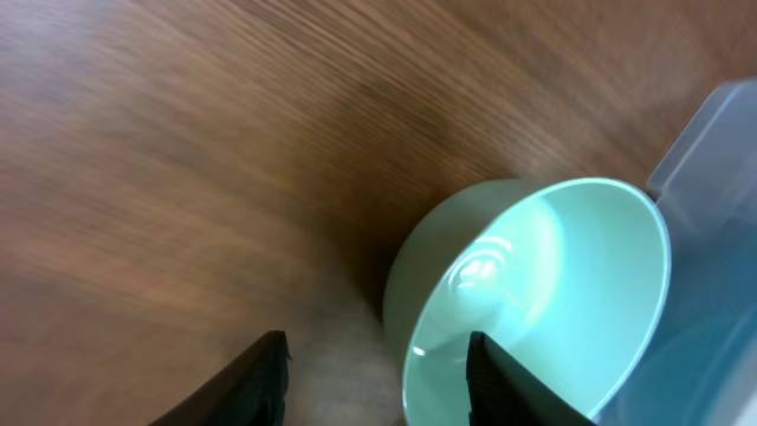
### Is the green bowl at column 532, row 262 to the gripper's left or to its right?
Right.

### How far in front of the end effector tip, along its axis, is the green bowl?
8.8 centimetres.

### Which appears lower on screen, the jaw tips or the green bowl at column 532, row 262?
The jaw tips.

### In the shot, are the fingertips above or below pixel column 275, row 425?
Above.

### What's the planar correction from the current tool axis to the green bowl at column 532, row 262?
7.6 centimetres right and 3.2 centimetres down.

